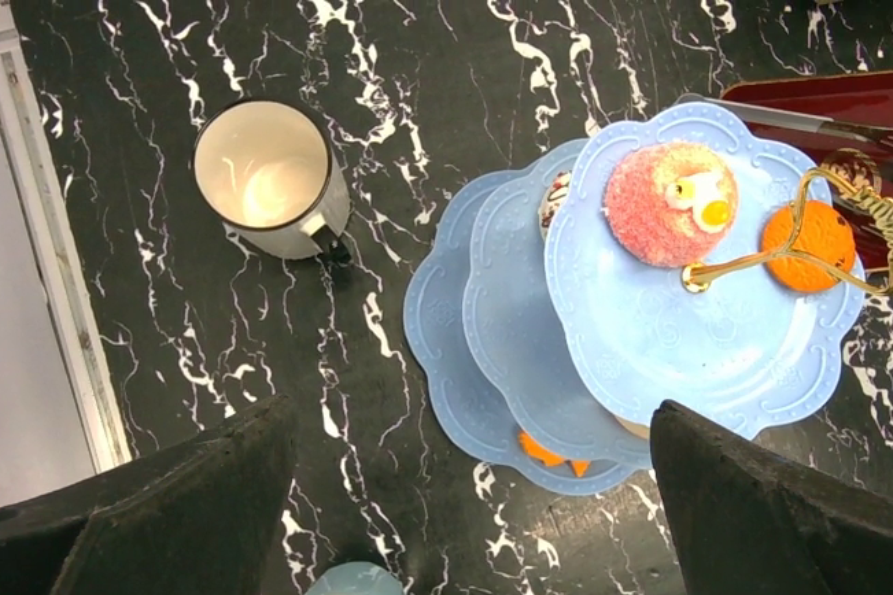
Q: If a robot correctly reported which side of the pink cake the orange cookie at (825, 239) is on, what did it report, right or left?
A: Right
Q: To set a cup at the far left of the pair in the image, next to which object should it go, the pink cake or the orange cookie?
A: The pink cake
